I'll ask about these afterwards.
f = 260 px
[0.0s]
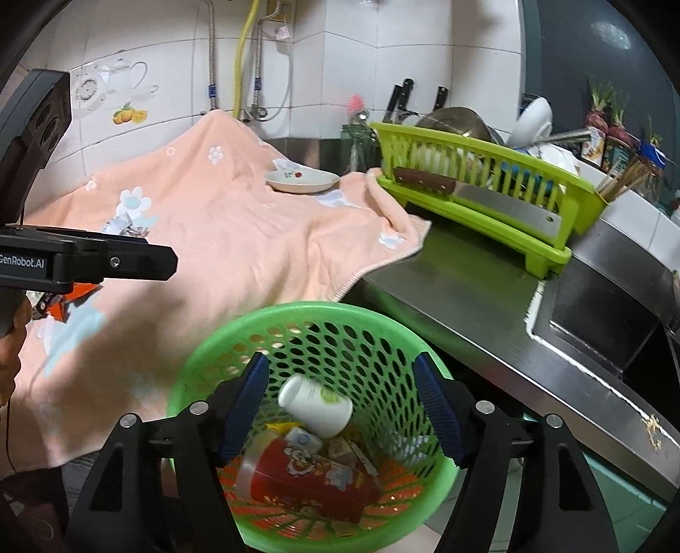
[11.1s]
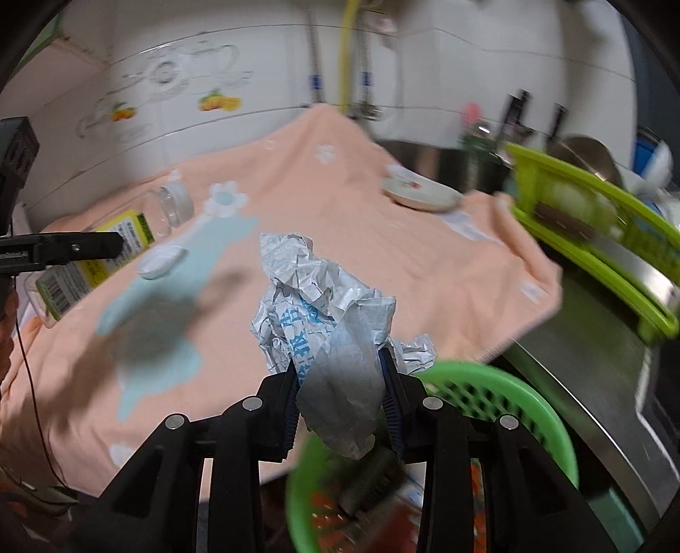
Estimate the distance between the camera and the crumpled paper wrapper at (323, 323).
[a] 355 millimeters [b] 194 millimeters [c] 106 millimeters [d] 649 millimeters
[c] 106 millimeters
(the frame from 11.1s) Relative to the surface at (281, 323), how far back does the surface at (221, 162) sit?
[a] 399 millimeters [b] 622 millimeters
[a] 399 millimeters
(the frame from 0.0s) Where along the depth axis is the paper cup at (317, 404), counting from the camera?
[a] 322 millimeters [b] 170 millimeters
[a] 322 millimeters
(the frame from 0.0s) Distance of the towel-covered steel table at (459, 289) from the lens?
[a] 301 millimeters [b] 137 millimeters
[a] 301 millimeters
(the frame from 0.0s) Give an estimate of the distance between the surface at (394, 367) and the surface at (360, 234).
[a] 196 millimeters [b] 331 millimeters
[a] 196 millimeters
